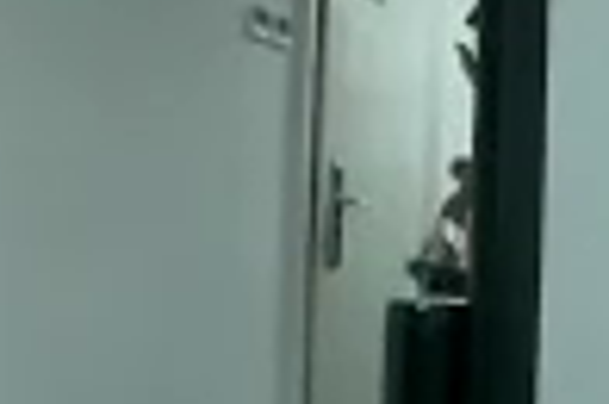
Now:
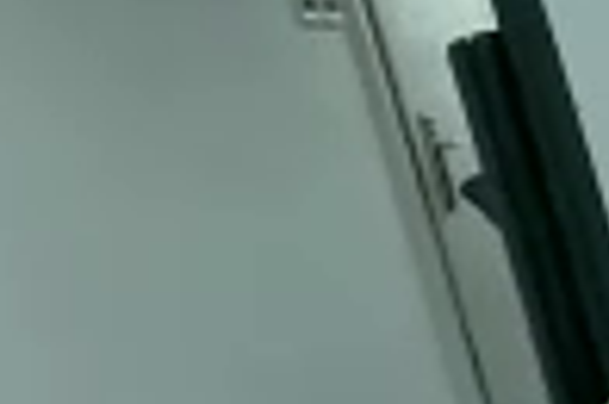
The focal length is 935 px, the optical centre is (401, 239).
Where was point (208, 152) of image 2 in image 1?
[110, 135]
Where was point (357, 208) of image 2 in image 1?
[242, 242]
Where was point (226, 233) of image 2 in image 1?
[100, 224]
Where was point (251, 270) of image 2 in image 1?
[113, 269]
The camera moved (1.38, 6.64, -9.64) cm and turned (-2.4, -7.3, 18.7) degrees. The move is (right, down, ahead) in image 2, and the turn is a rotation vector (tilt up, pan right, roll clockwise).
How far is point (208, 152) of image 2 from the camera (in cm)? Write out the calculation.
Same point in image 1: (110, 135)
Lens distortion: too large to triangulate
Estimated depth ≈ 209.6 cm
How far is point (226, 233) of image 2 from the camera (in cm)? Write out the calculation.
Same point in image 1: (100, 224)
Lens distortion: too large to triangulate
Estimated depth ≈ 208.2 cm
